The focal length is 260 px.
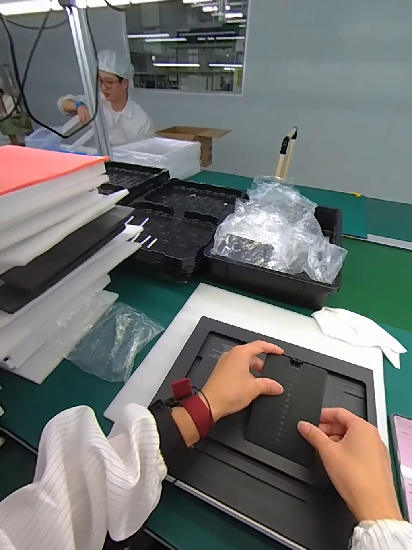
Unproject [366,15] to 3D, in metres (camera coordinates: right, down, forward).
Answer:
(1.166, -1.881, 1.904)

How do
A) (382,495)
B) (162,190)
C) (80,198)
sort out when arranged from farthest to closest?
(162,190)
(80,198)
(382,495)

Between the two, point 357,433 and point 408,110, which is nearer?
point 357,433

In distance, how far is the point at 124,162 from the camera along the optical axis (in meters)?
1.081

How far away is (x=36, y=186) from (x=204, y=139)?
2.180 metres

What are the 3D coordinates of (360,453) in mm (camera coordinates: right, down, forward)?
(155, 179, 264)

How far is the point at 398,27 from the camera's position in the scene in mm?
1811

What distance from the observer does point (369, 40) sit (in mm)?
1973

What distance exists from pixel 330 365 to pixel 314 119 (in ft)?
7.466

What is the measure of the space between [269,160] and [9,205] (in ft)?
7.308

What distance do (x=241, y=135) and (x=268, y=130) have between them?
0.766 feet

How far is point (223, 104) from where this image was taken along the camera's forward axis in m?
2.172

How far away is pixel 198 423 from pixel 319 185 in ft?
8.031

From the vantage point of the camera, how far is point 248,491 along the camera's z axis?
11.96 inches

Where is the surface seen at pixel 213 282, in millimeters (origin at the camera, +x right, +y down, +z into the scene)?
(19, 17, 622)

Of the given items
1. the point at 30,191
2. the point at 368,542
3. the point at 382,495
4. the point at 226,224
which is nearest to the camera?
the point at 368,542

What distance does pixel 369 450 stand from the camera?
0.867ft

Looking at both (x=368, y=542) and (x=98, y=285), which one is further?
(x=98, y=285)

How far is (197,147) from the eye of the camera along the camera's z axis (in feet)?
4.054

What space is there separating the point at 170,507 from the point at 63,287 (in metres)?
0.358

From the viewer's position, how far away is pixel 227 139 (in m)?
2.277

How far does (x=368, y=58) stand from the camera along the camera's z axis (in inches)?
80.11

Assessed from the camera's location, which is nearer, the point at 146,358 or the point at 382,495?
the point at 382,495
